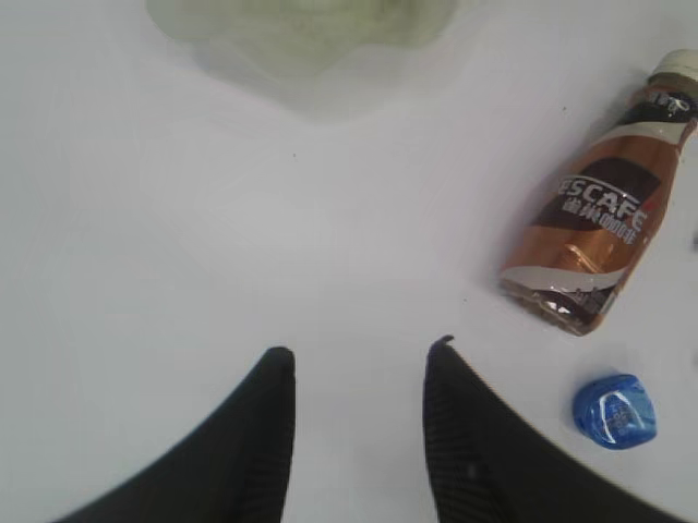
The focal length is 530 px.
**Does the spot at pixel <127, 94> or the coffee @ <605, 234> sit farther from the camera?
A: the coffee @ <605, 234> B: the spot at pixel <127, 94>**
B

**From the camera, how far is the blue sharpener @ <614, 410>?
A: 56.6 cm B: 201.9 cm C: 30.0 cm D: 106.9 cm**
C

**Let me know the depth of the spot at pixel <440, 147>.
A: 19.5 cm B: 33.1 cm**
B

**Could you tell me how far apart the coffee @ <605, 234> and the spot at pixel <625, 390> really are?
A: 17.3 cm B: 9.7 cm C: 5.5 cm**
B

**Is it the spot at pixel <658, 250> or the spot at pixel <576, 305> that's closer to the camera?
A: the spot at pixel <576, 305> B: the spot at pixel <658, 250>**
A

**Distance of the spot at pixel <127, 94> relative to the blue sharpener @ <614, 410>?
A: 21.2 cm B: 13.1 cm C: 55.8 cm D: 34.4 cm**
D

**Find the distance between the spot at pixel <63, 179> and the camera.
A: 33.7 cm B: 17.0 cm**
A

